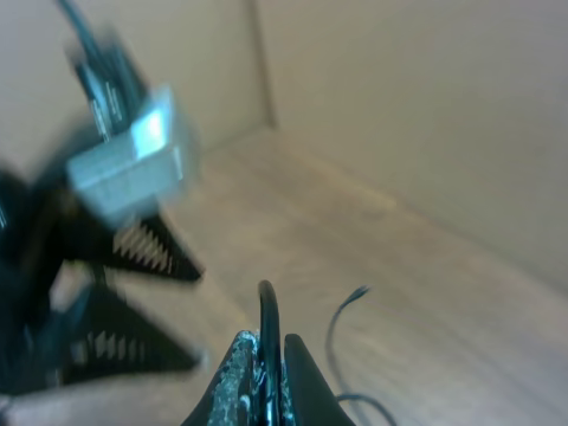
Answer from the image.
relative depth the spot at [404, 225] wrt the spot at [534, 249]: 0.144 metres
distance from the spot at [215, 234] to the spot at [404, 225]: 0.366 metres
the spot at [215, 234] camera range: 0.779 metres
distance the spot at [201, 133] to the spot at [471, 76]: 0.686 metres
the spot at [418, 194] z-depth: 0.712 metres
